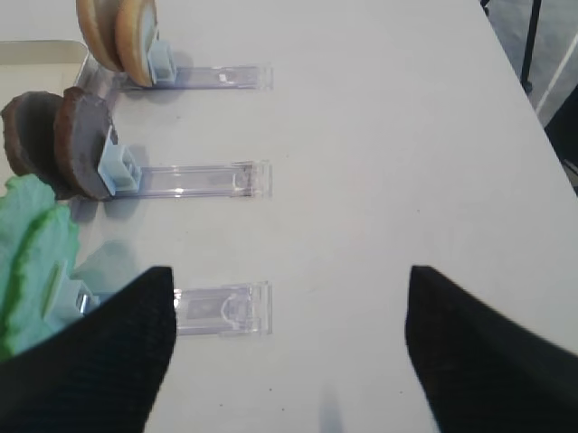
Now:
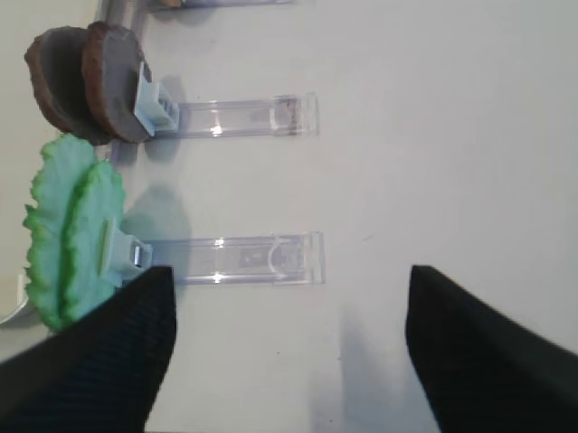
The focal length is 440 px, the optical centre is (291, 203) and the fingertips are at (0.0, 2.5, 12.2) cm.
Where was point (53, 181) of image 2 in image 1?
[13, 209]
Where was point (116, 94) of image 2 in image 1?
[83, 150]
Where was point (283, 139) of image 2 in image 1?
[238, 200]
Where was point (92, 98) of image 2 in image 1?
[60, 149]
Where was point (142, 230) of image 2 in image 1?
[91, 285]
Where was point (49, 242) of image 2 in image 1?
[1, 264]
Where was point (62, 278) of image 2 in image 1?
[7, 305]
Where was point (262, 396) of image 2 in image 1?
out of view
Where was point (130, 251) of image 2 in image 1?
[78, 297]
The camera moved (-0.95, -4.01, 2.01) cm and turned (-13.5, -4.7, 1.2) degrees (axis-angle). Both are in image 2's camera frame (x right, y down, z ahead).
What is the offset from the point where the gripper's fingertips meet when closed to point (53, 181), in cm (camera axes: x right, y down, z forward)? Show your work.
Same point in image 1: (13, 209)
Lens distortion: small
With the camera's turn undone = (13, 209) rotated by (13.5, 4.7, -1.2) degrees = (55, 111)
Disparity in y = 111 - 181 = -70 px
Pixels from centre = 111 - 203 = -92 px
Depth = (focal length * move down - pixels from centre * move ahead) / disparity = (440 * (-4.01) - (-92) * 2.01) / (-70) = (-1764.4 - (-184.92)) / (-70) = -1579.48 / (-70) = 22.6 cm
Right of the camera = (x - centre x) * depth / focal length = (53 - 291) * 22.6 / 440 = -12.2 cm
Down from the camera = (y - centre y) * depth / focal length = (181 - 203) * 22.6 / 440 = -1.1 cm
From the fingertips = (right, down, depth) - fingertips = (-12.2, -1.1, 22.6) - (0.0, 2.5, 12.2) = (-12.2, -3.6, 10.4) cm
Would closing now pinch that exact spot? no
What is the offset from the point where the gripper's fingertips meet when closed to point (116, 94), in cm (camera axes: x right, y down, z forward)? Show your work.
Same point in image 1: (83, 150)
Lens distortion: small
With the camera's turn undone = (83, 150) rotated by (13.5, 4.7, -1.2) degrees = (113, 48)
Disparity in y = 48 - 94 = -46 px
Pixels from centre = 48 - 203 = -155 px
Depth = (focal length * move down - pixels from centre * move ahead) / disparity = (440 * (-4.01) - (-155) * 2.01) / (-46) = (-1764.4 - (-311.55)) / (-46) = -1452.85 / (-46) = 31.6 cm
Right of the camera = (x - centre x) * depth / focal length = (116 - 291) * 31.6 / 440 = -12.6 cm
Down from the camera = (y - centre y) * depth / focal length = (94 - 203) * 31.6 / 440 = -7.8 cm
From the fingertips = (right, down, depth) - fingertips = (-12.6, -7.8, 31.6) - (0.0, 2.5, 12.2) = (-12.6, -10.3, 19.4) cm
Would closing now pinch that exact spot? no
